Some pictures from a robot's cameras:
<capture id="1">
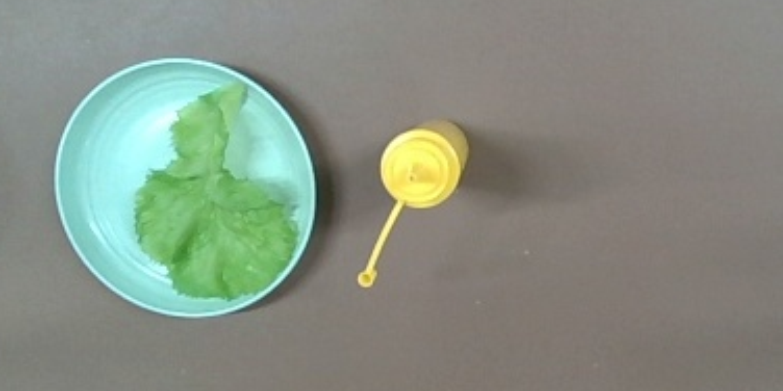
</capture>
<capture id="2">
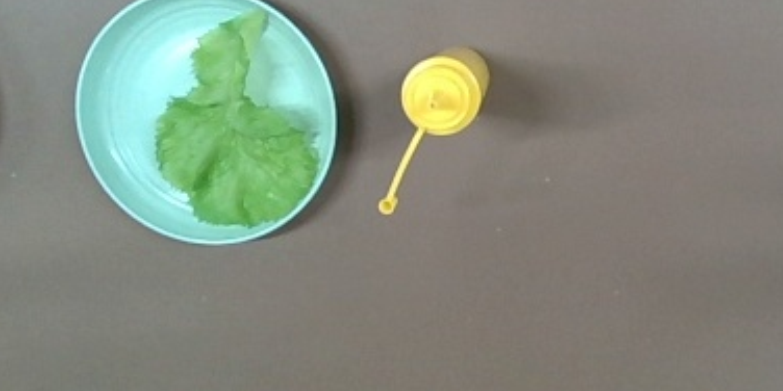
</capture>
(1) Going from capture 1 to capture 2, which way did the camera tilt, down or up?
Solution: down
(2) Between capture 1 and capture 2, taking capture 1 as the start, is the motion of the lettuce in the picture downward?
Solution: no
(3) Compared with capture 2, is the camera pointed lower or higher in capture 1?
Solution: higher
